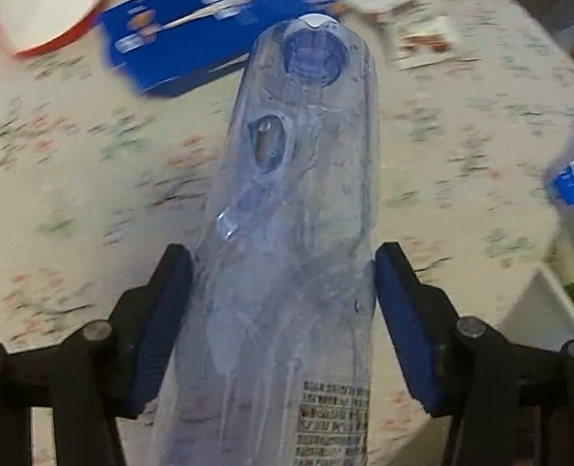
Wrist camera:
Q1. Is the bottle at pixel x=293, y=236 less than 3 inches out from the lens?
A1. no

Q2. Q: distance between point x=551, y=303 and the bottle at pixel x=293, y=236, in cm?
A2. Straight line: 36.4 centimeters.

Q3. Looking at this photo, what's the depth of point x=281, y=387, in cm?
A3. I'd estimate 9.1 centimeters.

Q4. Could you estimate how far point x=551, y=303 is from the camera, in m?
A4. Somewhere near 0.339 meters.

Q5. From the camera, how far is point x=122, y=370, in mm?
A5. Roughly 72 millimeters from the viewpoint.

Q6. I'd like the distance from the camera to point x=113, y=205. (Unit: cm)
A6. It's about 21.7 centimeters away.

